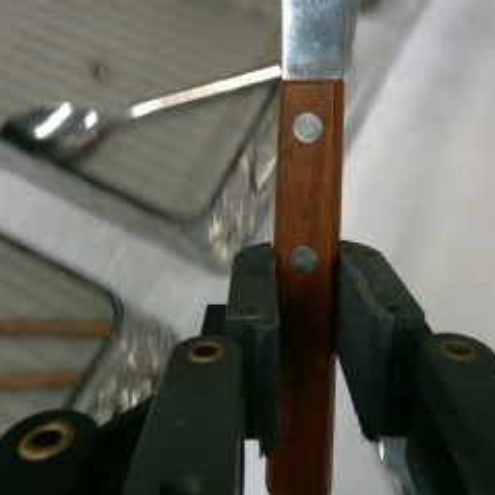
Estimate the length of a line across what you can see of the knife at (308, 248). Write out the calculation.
Physical span ≈ 1.2 cm
Edges: (273, 247), (337, 249)
Span in the image = √((337 − 273)² + (249 − 247)²) = 64 px
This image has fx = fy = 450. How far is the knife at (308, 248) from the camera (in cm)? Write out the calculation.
Distance from the camera = focal length × physical span / span in the image = 450 × 1.2 / 64 = 8.4 cm
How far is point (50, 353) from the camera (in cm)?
21.2
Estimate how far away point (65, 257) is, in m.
0.228
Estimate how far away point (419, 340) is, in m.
0.069
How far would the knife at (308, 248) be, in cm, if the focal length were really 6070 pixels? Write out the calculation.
Distance from the camera = focal length × physical span / span in the image = 6070 × 1.2 / 64 = 113.8 cm
